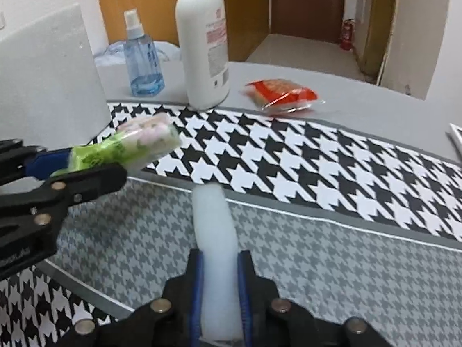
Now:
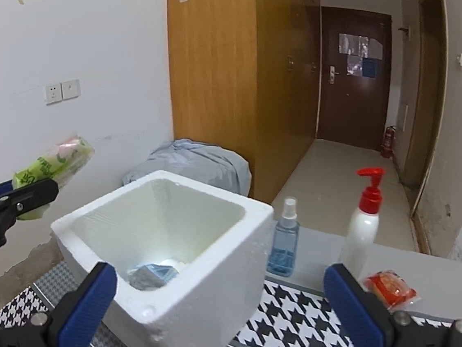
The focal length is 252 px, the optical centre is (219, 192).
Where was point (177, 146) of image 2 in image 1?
[112, 50]
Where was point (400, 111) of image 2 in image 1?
[358, 5]
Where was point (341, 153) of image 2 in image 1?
[296, 45]
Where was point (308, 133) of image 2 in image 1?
[261, 29]
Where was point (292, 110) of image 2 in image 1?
[233, 1]
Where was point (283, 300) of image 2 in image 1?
[138, 114]
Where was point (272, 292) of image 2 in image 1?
[129, 111]
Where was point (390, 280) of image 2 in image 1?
[277, 82]
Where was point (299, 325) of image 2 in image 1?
hidden
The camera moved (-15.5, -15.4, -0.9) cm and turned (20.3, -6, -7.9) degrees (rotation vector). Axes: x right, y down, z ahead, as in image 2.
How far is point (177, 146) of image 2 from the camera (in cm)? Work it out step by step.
Same point in image 1: (112, 50)
Lens distortion: too large to triangulate
Estimated depth ≈ 157.6 cm
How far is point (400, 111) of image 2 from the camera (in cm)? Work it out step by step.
Same point in image 1: (358, 5)
Lens distortion: too large to triangulate
Estimated depth ≈ 255.1 cm
